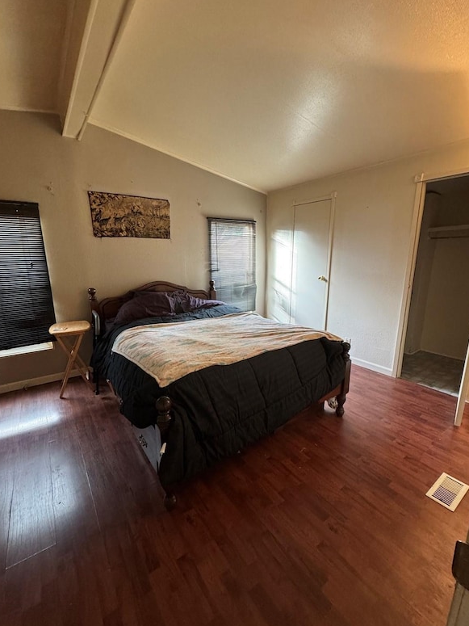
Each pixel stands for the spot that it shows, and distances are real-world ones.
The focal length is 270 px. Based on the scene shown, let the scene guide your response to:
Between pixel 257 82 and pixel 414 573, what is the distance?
10.1 feet

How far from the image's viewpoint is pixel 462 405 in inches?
87.4

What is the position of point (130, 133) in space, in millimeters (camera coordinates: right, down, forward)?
(-1171, -2010, 3098)

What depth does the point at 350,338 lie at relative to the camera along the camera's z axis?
11.8ft

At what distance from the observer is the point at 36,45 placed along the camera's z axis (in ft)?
6.23

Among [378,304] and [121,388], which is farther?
[378,304]

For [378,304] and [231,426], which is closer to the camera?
[231,426]

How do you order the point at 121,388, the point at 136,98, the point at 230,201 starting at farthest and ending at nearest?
the point at 230,201 → the point at 136,98 → the point at 121,388

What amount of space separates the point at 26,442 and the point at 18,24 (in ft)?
9.28

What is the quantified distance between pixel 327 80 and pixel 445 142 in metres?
1.42

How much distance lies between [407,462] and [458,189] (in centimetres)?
351

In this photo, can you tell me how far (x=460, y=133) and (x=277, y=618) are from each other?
3.54 metres

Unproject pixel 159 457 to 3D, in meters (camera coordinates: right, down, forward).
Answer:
(-0.42, 0.80, 1.51)

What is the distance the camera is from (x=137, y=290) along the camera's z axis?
3358 mm

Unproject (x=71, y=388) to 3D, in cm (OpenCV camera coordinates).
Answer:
(-176, 82, 295)

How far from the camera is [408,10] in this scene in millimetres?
1400

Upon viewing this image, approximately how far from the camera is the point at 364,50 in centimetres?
168

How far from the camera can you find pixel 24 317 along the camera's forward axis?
285 cm

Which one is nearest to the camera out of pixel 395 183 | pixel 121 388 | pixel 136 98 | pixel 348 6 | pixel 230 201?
pixel 348 6

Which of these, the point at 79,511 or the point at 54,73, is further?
the point at 54,73

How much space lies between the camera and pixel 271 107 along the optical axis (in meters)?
2.32

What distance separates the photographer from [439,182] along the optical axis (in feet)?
9.65

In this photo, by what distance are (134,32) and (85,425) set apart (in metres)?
2.83
